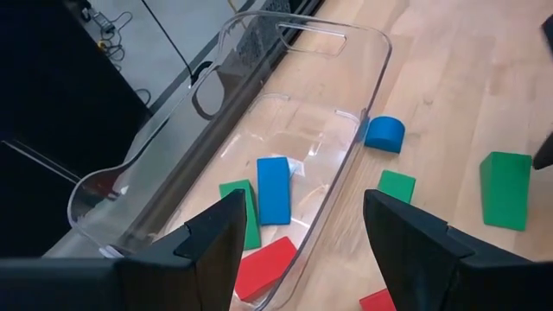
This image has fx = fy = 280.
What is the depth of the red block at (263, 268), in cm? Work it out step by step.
Real span ≈ 3.1 cm
Edge pixels: (253, 254), (274, 282)
Span in the image = √((274 - 253)² + (282 - 254)²) = 35 px
Distance = focal length · real span / span in the image = 280 · 3.1 / 35 = 24.8 cm
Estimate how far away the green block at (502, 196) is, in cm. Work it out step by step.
Real span ≈ 6.5 cm
Edge pixels: (500, 226), (506, 152)
Span in the image = √((506 - 500)² + (226 - 152)²) = 74 px
Distance = focal length · real span / span in the image = 280 · 6.5 / 74 = 24.6 cm
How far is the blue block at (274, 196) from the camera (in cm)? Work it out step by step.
Real span ≈ 6.5 cm
Edge pixels: (273, 157), (275, 224)
Span in the image = √((275 - 273)² + (224 - 157)²) = 67 px
Distance = focal length · real span / span in the image = 280 · 6.5 / 67 = 27.2 cm
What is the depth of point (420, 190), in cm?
26.7
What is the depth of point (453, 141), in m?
0.288
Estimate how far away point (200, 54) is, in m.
1.812
